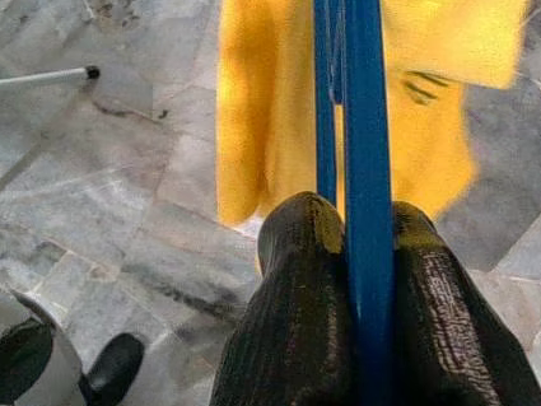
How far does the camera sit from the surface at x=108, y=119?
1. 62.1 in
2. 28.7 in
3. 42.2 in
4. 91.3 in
3
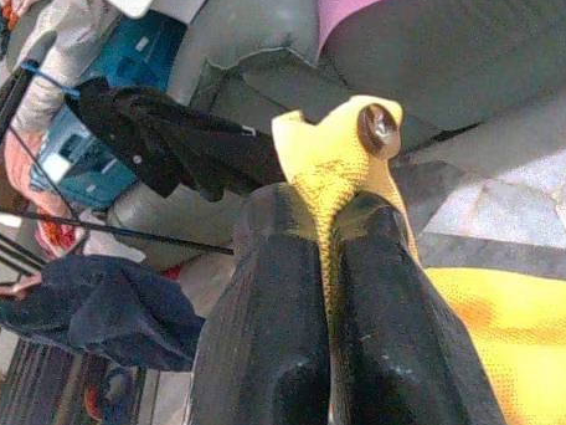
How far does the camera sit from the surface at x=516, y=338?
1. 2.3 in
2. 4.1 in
2
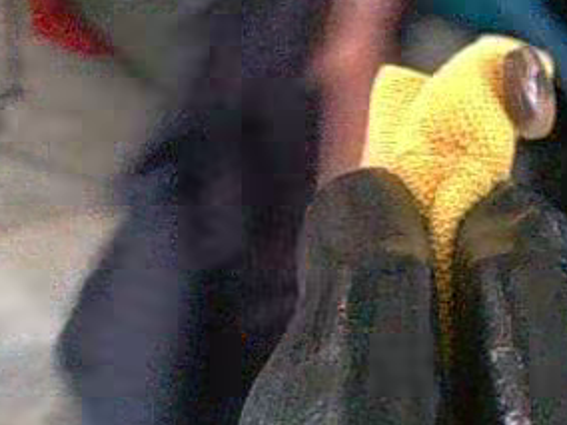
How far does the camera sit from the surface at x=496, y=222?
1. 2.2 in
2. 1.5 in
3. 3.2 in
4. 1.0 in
3
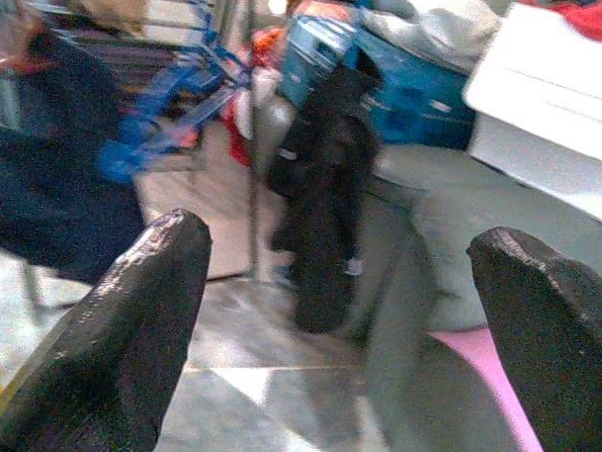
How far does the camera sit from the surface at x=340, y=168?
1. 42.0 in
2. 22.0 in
2
